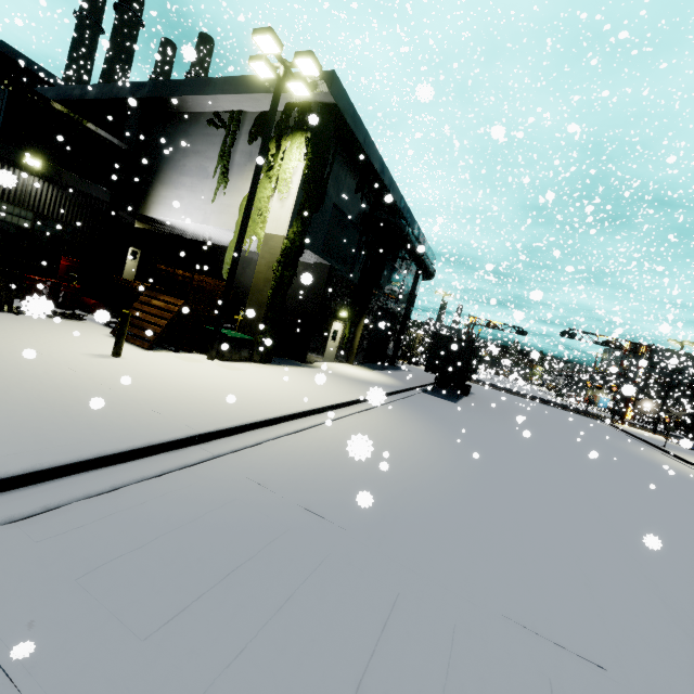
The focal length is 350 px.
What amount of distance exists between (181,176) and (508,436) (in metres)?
18.3

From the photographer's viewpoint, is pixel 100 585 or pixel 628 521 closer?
pixel 100 585

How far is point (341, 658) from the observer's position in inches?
106

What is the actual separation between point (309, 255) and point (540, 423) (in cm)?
1709

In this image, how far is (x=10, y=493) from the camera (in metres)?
3.36

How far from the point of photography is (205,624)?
106 inches

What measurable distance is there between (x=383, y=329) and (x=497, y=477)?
66.1ft

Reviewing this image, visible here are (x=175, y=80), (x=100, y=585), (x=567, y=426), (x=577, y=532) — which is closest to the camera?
(x=100, y=585)

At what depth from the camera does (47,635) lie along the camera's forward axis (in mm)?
2295

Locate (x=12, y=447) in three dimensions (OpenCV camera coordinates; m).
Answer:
(-3.66, 1.10, 3.79)

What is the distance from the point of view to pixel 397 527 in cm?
482

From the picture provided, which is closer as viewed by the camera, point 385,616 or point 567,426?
point 385,616

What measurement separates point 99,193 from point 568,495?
20.9 metres

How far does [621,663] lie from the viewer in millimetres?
3465

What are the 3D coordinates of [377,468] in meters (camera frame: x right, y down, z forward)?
(0.61, 2.39, 6.80)

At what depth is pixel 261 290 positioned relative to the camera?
1320 centimetres

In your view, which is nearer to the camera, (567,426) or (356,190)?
(356,190)

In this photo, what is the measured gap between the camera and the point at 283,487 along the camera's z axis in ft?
16.7

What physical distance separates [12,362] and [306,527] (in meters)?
6.31

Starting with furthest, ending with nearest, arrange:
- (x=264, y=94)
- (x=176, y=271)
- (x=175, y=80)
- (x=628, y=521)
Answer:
(x=175, y=80), (x=264, y=94), (x=176, y=271), (x=628, y=521)

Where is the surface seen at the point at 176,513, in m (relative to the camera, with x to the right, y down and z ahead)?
(-1.90, 1.85, 3.86)

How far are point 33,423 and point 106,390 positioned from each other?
1.87 metres

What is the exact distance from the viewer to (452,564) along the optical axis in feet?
14.2
